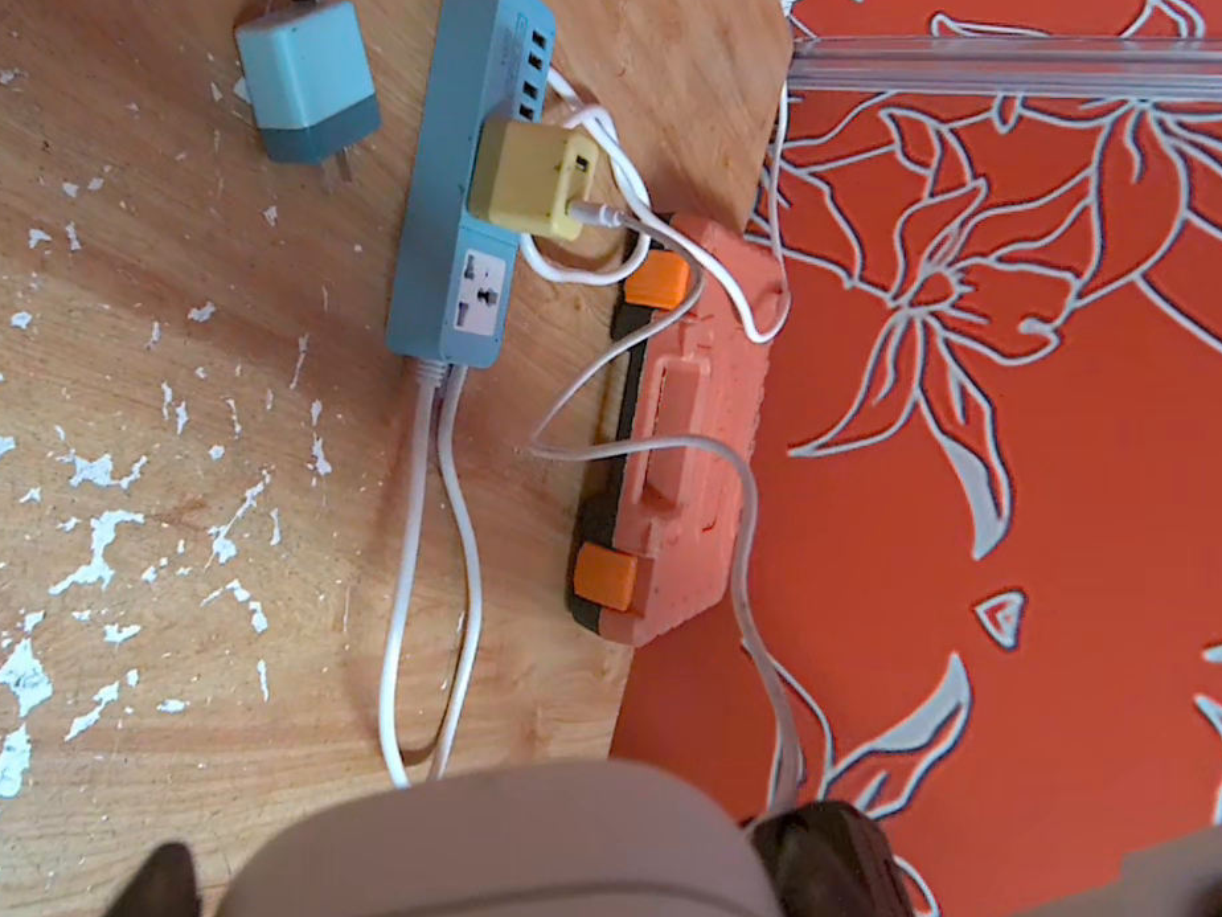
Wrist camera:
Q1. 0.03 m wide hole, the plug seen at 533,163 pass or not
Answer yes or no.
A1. No

